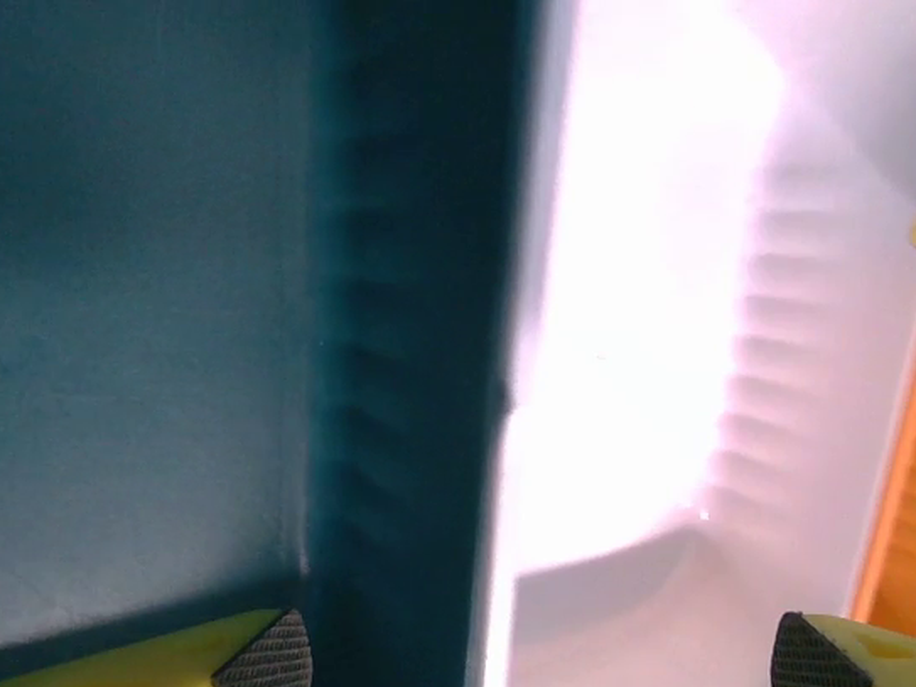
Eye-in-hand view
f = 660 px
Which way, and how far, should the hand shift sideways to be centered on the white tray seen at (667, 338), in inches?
right by 1.7
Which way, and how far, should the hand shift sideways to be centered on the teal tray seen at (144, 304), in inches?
left by 3.3
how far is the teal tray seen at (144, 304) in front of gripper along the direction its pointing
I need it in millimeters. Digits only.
62
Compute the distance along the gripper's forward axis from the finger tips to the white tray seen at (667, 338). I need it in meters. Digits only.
0.152
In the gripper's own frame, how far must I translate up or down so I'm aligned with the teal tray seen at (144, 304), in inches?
up by 1.2
